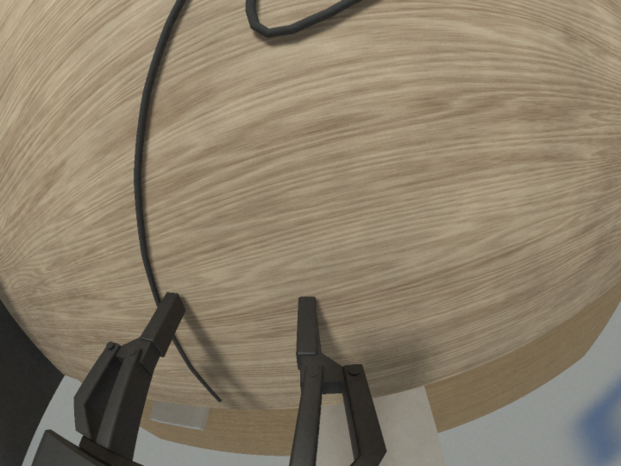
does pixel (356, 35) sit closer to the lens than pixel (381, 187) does Yes
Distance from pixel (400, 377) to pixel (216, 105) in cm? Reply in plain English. I get 21.4 cm.
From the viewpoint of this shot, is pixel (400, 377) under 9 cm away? No
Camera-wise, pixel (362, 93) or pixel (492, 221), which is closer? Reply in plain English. Pixel (362, 93) is in front.
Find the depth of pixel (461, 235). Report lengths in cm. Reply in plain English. Approximately 10.7 cm.
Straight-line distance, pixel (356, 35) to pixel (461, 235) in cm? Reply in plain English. The distance is about 9.9 cm.
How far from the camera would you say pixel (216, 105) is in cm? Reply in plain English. Depth: 8.1 cm.
